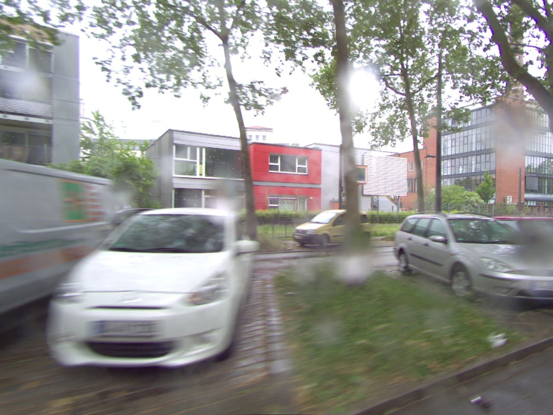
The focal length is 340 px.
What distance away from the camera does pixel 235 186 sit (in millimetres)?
30684

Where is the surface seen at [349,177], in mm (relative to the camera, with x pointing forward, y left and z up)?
(5753, -1232, 480)

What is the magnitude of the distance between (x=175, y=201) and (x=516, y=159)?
49.4m

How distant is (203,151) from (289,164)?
9.56 meters

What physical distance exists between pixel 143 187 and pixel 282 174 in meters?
13.6

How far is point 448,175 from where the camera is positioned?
56702mm

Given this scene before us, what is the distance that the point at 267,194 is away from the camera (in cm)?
3013

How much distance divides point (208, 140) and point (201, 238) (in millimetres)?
24905

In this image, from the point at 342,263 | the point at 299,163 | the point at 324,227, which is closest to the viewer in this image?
the point at 342,263

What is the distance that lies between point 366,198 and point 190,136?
1856 cm

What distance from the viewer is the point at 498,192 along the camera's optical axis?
49.1m

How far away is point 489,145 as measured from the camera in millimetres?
50194

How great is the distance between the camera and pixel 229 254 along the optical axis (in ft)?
12.9

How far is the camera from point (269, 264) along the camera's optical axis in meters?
12.6

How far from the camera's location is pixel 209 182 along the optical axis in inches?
1163

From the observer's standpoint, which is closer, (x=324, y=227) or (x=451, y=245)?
(x=451, y=245)

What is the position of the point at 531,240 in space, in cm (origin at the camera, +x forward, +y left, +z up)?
(515, -387, -48)

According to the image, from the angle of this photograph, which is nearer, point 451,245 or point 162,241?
point 162,241

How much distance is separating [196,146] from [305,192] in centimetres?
1054

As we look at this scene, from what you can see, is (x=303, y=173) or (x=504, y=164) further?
(x=504, y=164)

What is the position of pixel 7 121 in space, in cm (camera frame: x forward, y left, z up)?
(2014, 1584, 488)

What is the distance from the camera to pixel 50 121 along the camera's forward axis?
73.6 feet

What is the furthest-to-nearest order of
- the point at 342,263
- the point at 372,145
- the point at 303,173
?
1. the point at 303,173
2. the point at 372,145
3. the point at 342,263
